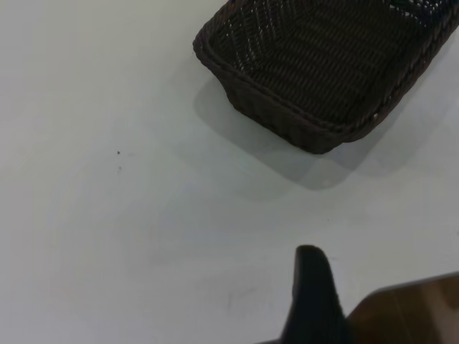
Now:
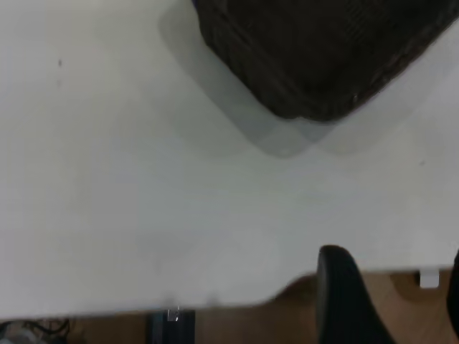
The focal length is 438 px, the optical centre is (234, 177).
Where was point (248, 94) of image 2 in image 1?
[281, 142]
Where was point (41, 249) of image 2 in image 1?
[124, 312]
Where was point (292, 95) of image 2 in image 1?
[315, 126]
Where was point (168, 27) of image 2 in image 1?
[201, 104]
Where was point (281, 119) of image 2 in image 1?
[316, 156]
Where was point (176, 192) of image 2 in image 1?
[234, 239]
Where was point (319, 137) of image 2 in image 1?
[356, 164]
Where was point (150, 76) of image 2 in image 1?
[193, 146]
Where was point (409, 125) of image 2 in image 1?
[441, 135]
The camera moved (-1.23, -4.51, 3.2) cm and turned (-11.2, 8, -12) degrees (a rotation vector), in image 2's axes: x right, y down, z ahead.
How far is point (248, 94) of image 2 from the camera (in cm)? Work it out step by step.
Same point in image 1: (281, 142)
Lens distortion: small
Corrected for the turn = (281, 142) rotated by (11.2, -8, 12) degrees = (236, 59)
Parallax in y = 59 − 94 = -35 px
Pixels from centre = 59 − 177 = -118 px
Depth = (focal length × move down − pixels from centre × move ahead) ÷ parallax = (438 × (-4.51) − (-118) × 3.2) ÷ (-35) = (-1975.38 − (-377.6)) ÷ (-35) = -1597.78 ÷ (-35) = 45.7 cm
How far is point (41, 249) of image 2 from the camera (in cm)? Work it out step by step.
Same point in image 1: (124, 312)
Lens distortion: small
Corrected for the turn = (124, 312) rotated by (11.2, -8, 12) degrees = (44, 195)
Parallax in y = 195 − 249 = -54 px
Pixels from centre = 195 − 177 = 18 px
Depth = (focal length × move down − pixels from centre × move ahead) ÷ parallax = (438 × (-4.51) − 18 × 3.2) ÷ (-54) = (-1975.38 − 57.6) ÷ (-54) = -2032.98 ÷ (-54) = 37.6 cm
